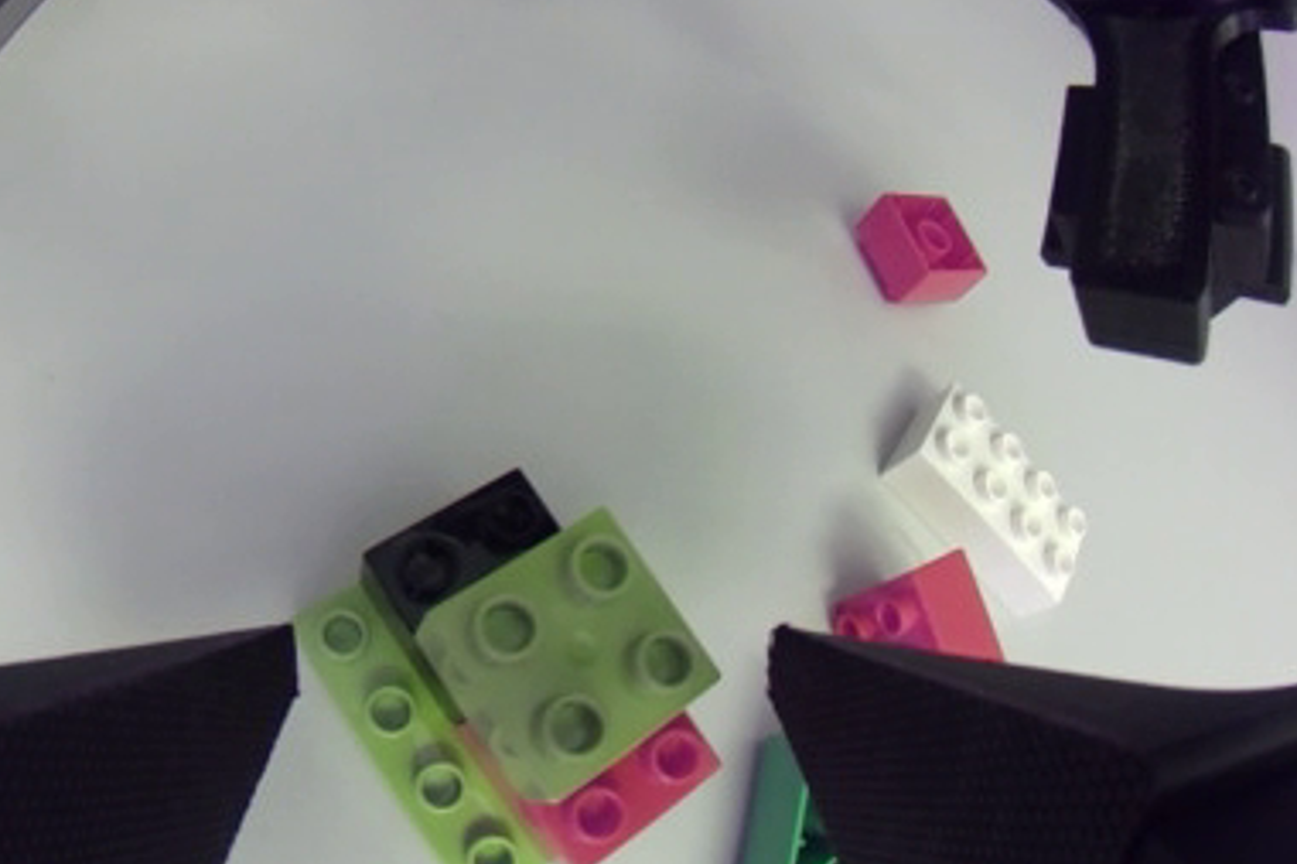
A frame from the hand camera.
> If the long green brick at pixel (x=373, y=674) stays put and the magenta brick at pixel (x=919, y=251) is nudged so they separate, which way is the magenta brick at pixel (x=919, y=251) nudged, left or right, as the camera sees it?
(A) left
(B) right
B
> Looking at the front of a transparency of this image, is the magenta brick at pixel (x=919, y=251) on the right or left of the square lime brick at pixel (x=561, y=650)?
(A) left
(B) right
B
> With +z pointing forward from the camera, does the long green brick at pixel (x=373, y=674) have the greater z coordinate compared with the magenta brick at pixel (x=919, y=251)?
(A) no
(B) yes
A
